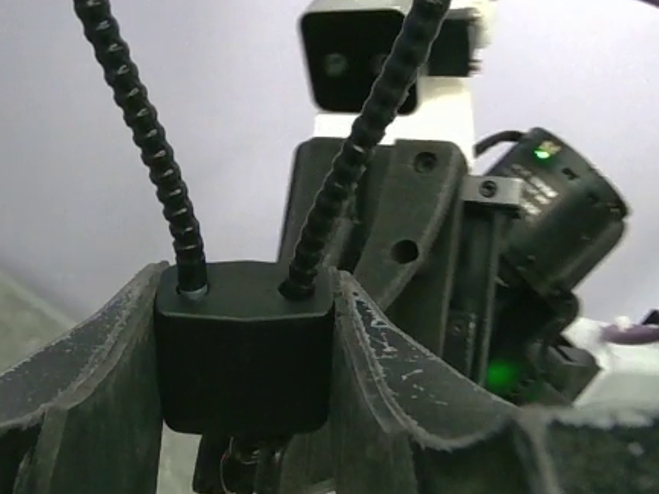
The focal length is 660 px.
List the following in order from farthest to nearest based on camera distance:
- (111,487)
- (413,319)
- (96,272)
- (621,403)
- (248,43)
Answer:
(96,272) > (248,43) > (621,403) > (413,319) > (111,487)

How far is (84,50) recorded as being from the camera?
2.359ft

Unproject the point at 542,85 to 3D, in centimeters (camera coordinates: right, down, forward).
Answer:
(21.8, -16.6, 68.3)

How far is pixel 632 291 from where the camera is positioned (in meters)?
0.732

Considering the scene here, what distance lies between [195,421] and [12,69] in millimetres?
751

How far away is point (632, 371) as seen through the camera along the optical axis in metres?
0.395

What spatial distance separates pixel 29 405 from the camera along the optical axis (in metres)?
0.073

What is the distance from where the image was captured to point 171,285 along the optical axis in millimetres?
128

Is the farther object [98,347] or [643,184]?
[643,184]

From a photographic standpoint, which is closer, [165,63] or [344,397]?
[344,397]

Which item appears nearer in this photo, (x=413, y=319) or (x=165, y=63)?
(x=413, y=319)

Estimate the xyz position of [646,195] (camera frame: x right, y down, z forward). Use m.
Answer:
(0.325, -0.054, 0.699)

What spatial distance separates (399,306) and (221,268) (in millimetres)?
84

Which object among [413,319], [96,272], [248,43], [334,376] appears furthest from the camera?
[96,272]

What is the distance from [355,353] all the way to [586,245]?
21.0cm

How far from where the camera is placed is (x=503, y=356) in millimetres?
314

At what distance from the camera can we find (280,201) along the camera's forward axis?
73.0cm

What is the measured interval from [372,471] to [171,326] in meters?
0.055

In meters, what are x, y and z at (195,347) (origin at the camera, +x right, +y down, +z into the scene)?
(-0.024, 0.018, 0.119)

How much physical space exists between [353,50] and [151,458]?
16.2 centimetres

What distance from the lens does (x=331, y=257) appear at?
0.194 m

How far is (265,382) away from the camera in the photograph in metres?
0.124

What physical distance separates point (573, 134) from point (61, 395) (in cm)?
69.2
